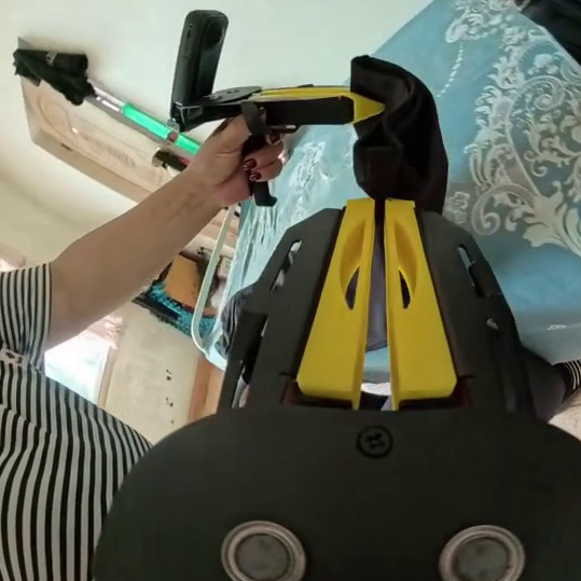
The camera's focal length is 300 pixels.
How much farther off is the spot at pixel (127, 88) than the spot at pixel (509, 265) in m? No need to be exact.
Roughly 1.1 meters.
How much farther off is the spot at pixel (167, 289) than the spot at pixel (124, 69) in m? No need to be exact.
Roughly 1.8 meters.
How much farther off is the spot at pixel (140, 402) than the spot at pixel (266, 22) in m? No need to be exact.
Roughly 2.5 meters.
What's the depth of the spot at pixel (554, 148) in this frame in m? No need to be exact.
The depth is 0.3 meters.
